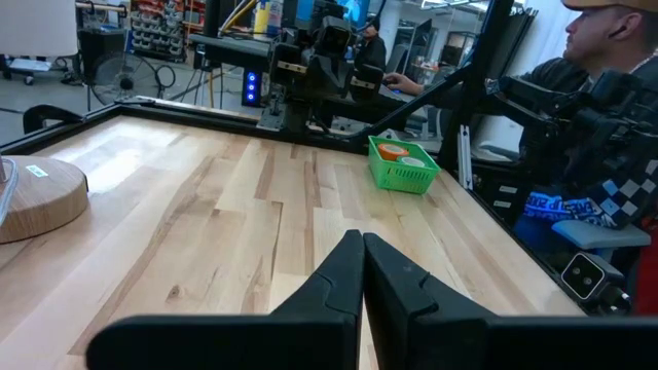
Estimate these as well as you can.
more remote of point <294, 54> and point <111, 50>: point <111, 50>
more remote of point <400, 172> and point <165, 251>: point <400, 172>
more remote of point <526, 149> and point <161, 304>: point <526, 149>
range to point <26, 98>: 2308 mm
